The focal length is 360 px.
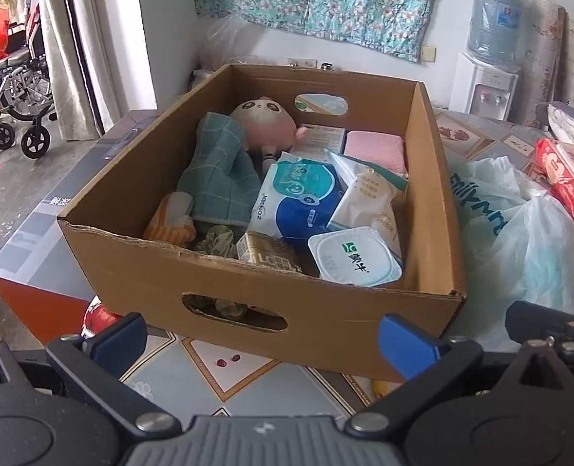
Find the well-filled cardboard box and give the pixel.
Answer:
[309,299]

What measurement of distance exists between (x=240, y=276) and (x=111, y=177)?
156mm

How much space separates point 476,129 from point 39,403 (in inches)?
30.79

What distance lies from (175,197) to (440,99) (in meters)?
1.869

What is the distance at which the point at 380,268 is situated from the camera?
0.862 ft

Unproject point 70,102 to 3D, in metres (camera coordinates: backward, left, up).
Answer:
(-1.454, 1.042, 0.638)

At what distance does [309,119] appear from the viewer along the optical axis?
20.99 inches

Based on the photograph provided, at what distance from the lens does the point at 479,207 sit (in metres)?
0.291

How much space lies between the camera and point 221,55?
183.2cm

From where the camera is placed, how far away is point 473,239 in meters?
0.275

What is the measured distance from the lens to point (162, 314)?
271mm

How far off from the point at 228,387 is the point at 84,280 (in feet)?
0.855

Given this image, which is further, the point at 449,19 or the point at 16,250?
the point at 449,19

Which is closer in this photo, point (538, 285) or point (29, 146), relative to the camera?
point (538, 285)

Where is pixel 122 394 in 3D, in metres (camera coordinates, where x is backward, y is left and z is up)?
(-0.066, 0.034, -0.034)

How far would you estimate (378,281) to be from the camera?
254 millimetres

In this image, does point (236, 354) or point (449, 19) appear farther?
point (449, 19)

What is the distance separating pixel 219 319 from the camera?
0.842 feet
